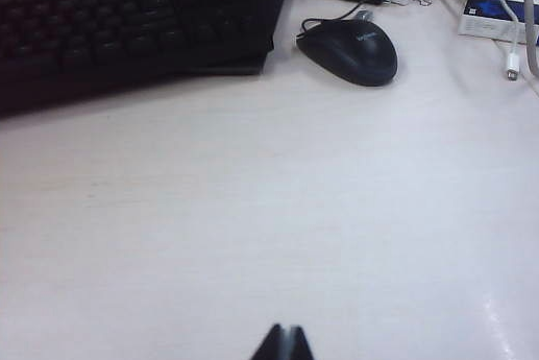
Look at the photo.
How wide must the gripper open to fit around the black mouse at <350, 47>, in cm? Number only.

8.6

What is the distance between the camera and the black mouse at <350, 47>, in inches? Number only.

16.0

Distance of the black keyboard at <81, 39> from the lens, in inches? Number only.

14.9

